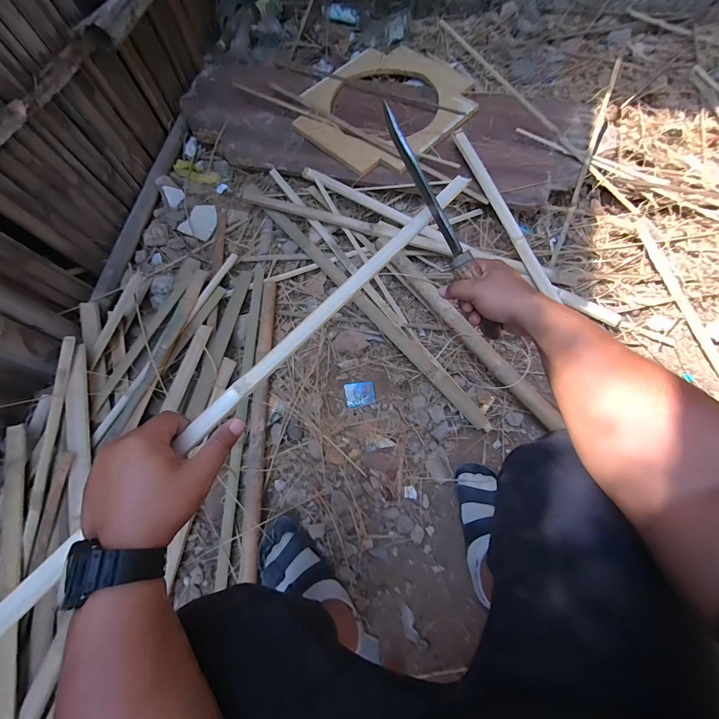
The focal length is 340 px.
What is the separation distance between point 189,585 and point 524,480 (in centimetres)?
68.3

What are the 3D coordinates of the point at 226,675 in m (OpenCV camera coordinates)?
(-0.119, 0.282, 0.303)

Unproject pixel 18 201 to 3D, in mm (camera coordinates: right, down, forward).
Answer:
(-700, -324, 695)

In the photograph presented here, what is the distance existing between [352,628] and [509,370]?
588 mm

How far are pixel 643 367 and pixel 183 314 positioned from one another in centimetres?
85.5

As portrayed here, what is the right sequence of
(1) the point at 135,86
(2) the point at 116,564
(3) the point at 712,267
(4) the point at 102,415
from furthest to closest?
(1) the point at 135,86 > (3) the point at 712,267 > (4) the point at 102,415 > (2) the point at 116,564

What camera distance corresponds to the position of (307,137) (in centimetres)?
101.6

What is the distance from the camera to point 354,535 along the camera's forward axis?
70.2 centimetres

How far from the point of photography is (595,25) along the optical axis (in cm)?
118.2

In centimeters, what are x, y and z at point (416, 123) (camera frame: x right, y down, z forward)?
(16.9, -70.0, 100.6)

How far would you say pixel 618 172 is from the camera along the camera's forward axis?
36.54 inches

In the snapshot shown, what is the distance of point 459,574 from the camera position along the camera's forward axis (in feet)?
2.240

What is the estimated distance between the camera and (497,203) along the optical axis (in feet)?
2.929

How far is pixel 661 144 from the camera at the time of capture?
999mm

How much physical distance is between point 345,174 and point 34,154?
69.9 centimetres

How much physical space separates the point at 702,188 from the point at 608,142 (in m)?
0.276

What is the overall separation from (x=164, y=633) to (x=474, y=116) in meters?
1.276

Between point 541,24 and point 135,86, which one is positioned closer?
point 135,86

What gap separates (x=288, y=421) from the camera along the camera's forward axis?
0.777m

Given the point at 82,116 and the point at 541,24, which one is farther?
the point at 541,24

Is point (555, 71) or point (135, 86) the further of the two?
point (555, 71)

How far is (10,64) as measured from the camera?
65.1 cm

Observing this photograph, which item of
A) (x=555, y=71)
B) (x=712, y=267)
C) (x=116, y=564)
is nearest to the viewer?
(x=116, y=564)
